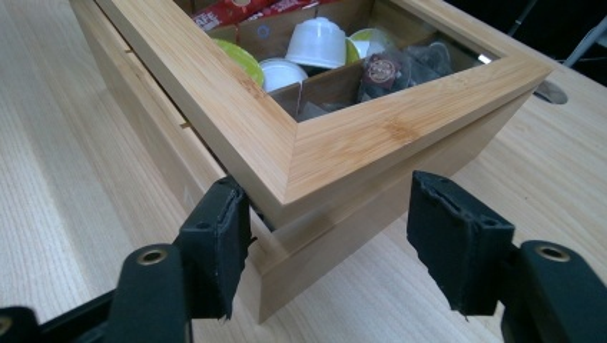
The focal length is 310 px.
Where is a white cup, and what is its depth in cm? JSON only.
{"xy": [317, 45], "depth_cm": 21.6}
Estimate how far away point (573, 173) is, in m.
0.27
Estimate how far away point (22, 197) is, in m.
0.19
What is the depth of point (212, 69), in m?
0.11
